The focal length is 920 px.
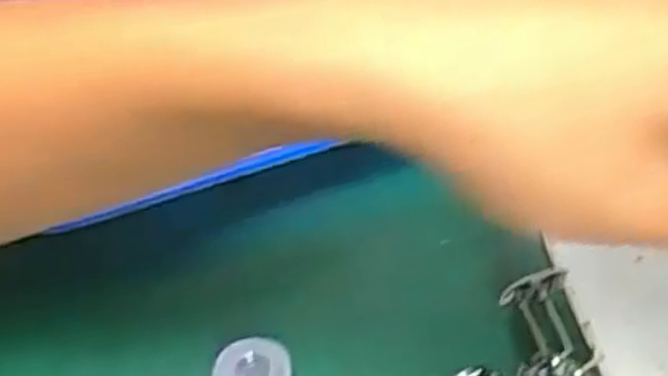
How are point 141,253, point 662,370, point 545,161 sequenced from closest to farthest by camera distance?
point 545,161 → point 662,370 → point 141,253

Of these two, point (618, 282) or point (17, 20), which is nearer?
point (17, 20)

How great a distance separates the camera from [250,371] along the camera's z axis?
0.296 m

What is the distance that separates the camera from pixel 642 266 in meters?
0.320

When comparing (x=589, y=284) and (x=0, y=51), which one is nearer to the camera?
(x=0, y=51)

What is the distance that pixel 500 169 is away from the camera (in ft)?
0.656

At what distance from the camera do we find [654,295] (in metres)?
0.313

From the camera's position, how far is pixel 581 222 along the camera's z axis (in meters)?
0.208

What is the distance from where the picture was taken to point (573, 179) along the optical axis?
20.0cm

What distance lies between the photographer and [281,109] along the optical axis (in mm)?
208

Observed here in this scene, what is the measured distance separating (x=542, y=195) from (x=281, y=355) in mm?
126

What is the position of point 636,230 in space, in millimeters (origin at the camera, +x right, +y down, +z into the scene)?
(71, 10, 212)

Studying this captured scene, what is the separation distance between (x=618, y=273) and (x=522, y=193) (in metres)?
0.133

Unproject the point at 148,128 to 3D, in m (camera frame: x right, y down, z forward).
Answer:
(-0.044, -0.014, 0.222)

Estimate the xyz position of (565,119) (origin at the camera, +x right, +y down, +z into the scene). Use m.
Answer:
(0.050, -0.015, 0.195)

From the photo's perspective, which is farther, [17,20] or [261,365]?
[261,365]

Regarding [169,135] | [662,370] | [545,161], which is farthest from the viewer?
[662,370]

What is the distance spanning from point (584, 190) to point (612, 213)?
0.42 inches

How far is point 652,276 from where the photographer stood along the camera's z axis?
0.318 m

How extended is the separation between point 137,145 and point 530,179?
9.6 centimetres

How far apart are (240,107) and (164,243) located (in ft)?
0.469

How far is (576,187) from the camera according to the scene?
0.201m
